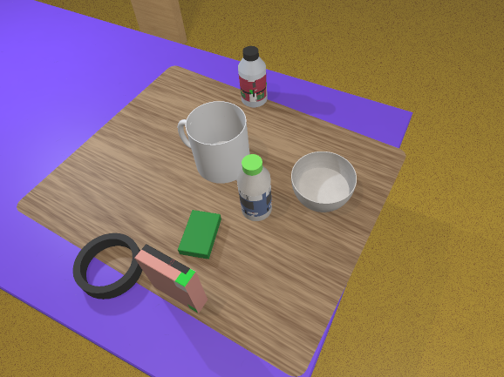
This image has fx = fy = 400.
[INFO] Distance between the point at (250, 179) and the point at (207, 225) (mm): 116
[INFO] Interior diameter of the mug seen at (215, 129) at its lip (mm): 98
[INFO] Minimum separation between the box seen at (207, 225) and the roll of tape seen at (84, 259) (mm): 56
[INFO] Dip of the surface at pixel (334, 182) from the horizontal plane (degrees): 0
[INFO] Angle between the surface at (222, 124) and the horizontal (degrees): 90
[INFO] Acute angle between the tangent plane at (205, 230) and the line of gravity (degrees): 90
